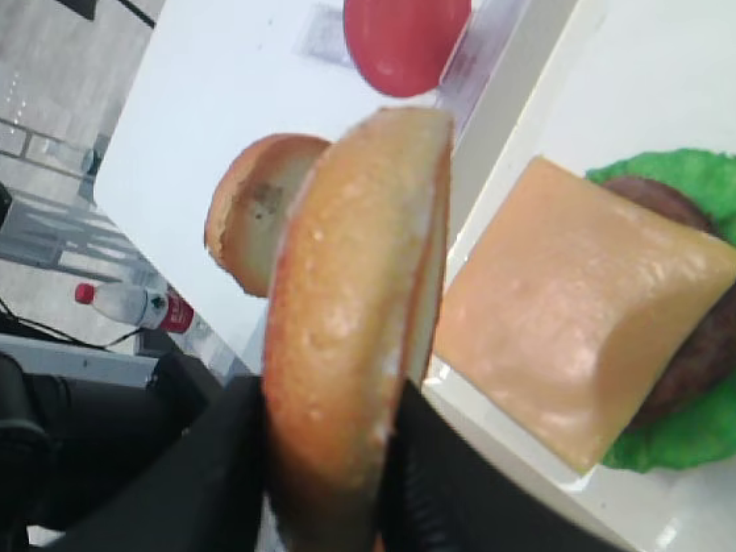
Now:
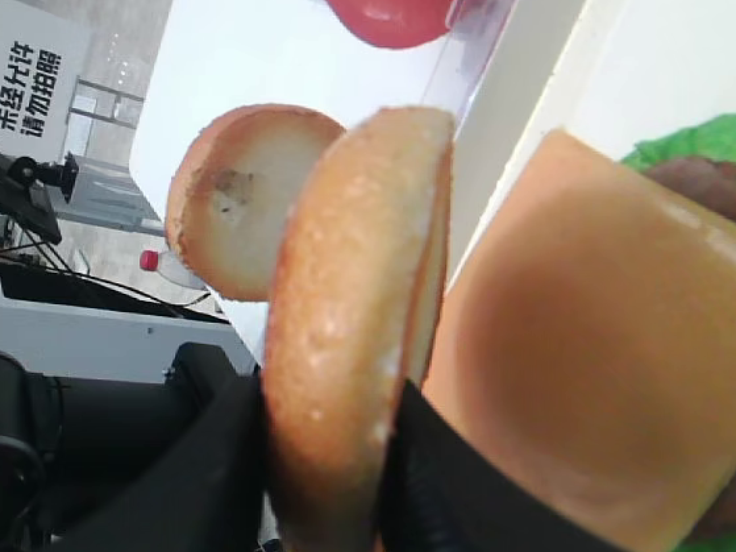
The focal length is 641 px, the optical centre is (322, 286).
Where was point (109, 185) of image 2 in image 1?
[42, 218]
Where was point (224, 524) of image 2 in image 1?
on the gripper
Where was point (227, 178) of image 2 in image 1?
[262, 190]
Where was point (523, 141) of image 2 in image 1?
[492, 173]
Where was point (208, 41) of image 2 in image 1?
[187, 84]
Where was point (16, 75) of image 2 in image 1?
out of view
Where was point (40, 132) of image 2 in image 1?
out of view
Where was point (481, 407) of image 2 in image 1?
[488, 350]
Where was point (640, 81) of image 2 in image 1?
[580, 131]
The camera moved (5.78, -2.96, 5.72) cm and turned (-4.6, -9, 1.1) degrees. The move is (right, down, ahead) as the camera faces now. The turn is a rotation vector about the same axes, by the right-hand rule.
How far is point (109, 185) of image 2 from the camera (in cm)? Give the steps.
In image 1: (42, 218)
Lens distortion: small
Without the rotation = (42, 218) rotated by (4.6, 9, -1.1) degrees = (151, 175)
Parallax in x = 151 − 109 = 42 px
Pixels from centre = 151 − 322 = -171 px
Depth = (focal length × move right − pixels from centre × move ahead) ÷ parallax = (641 × 5.78 − (-171) × 5.72) ÷ 42 = (3704.98 − (-978.12)) ÷ 42 = 4683.1 ÷ 42 = 111.5 cm
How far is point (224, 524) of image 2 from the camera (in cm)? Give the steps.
In image 1: it moves with the camera, so can't triangulate
Estimated depth ≈ 8.3 cm
